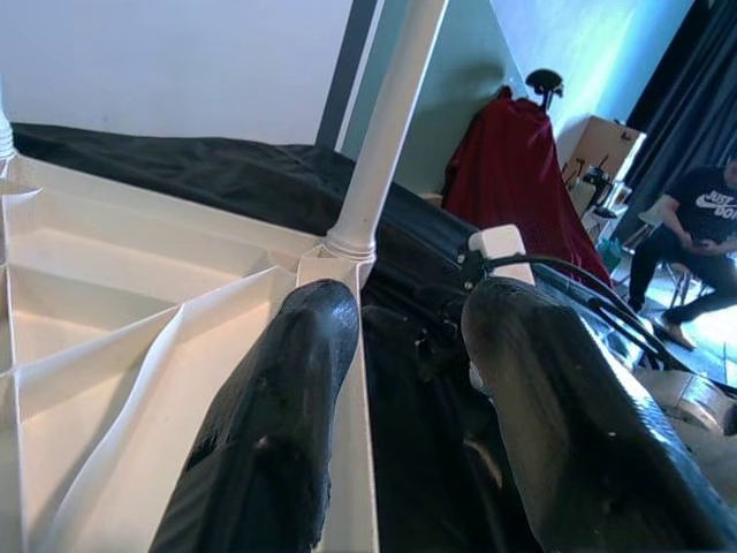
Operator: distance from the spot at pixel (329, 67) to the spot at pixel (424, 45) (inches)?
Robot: Looks like 20.5in.
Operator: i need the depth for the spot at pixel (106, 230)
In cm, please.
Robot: It's 38.6cm away.
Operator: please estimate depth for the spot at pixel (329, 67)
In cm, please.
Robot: 87.1cm from the camera.
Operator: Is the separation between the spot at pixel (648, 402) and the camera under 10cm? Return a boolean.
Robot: True
